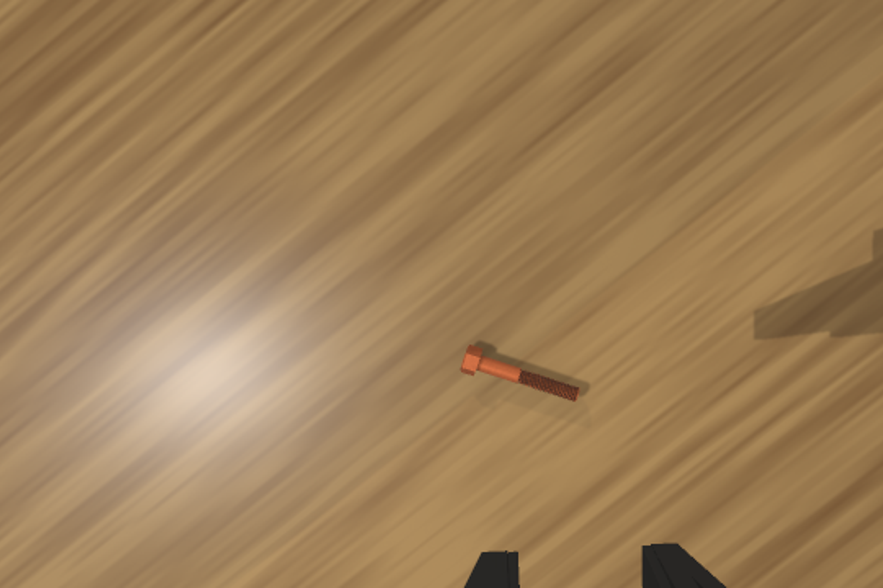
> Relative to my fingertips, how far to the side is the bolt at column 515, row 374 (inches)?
0.3 in to the left.
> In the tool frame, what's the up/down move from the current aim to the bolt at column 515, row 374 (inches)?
0.2 in up.
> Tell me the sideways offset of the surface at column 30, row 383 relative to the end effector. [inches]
7.5 in to the left.
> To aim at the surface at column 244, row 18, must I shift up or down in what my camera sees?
Up.
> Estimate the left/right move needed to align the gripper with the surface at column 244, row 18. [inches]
4.2 in to the left.
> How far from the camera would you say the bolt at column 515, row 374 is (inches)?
8.2 in.
